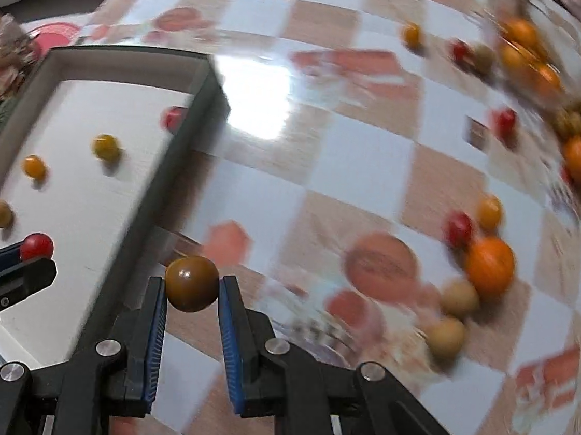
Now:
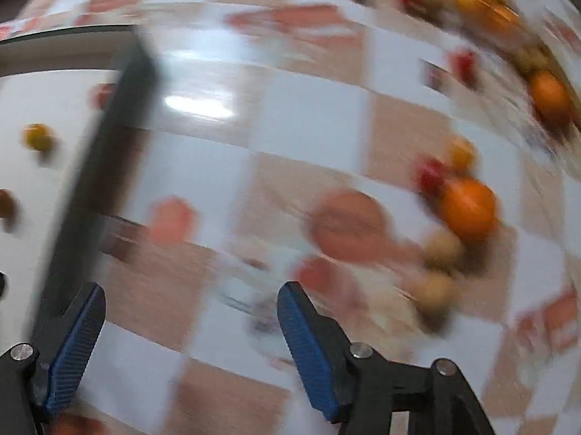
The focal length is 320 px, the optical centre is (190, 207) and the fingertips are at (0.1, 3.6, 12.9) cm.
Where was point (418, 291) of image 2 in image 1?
[432, 333]
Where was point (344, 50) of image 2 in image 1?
[395, 99]
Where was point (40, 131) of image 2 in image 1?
[108, 142]
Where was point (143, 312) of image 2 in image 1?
[191, 322]
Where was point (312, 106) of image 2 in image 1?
[361, 152]
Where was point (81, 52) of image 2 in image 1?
[152, 70]
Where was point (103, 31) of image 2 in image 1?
[177, 55]
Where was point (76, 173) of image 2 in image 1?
[143, 189]
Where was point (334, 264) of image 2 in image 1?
[364, 300]
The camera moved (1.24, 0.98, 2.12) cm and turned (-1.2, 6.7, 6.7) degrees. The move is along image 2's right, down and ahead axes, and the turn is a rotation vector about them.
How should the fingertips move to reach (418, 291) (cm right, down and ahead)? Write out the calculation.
Same point in image 1: (432, 333)
Lens distortion: too large to triangulate
Depth by eye ≈ 13.5 cm
Right of the camera ≈ 12.2 cm
Down from the camera ≈ 4.6 cm
Offset = (right, down, depth) − fingertips = (12.2, 4.6, 13.5) − (0.1, 3.6, 12.9) = (12.1, 1.0, 0.6) cm
Would the fingertips close on that exact spot? no
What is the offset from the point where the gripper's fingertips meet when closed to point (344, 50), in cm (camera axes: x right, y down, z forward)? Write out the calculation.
Same point in image 1: (395, 99)
Lens distortion: too large to triangulate
Depth by eye ≈ 18.7 cm
Right of the camera ≈ 10.9 cm
Down from the camera ≈ -11.1 cm
Offset = (right, down, depth) − fingertips = (10.9, -11.1, 18.7) − (0.1, 3.6, 12.9) = (10.8, -14.7, 5.8) cm
Would the fingertips close on that exact spot? no
